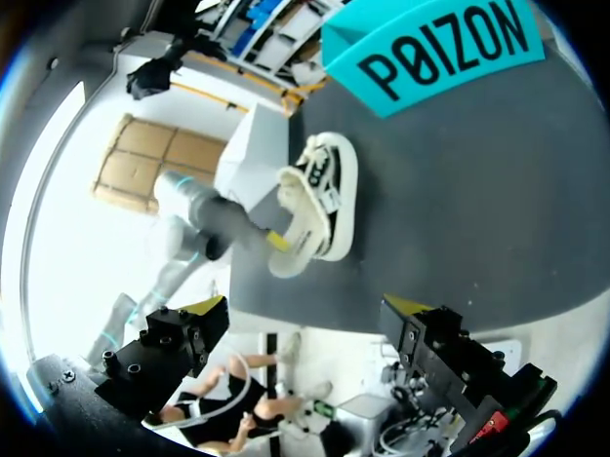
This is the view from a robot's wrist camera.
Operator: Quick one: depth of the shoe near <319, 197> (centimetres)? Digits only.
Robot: 32.6
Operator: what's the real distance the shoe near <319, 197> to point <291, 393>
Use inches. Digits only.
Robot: 72.5
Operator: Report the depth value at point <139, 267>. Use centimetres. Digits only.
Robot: 113.4
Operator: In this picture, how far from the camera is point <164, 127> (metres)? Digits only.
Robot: 1.358
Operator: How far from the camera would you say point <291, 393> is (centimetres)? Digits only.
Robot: 139.0
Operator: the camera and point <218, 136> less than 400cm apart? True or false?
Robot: true
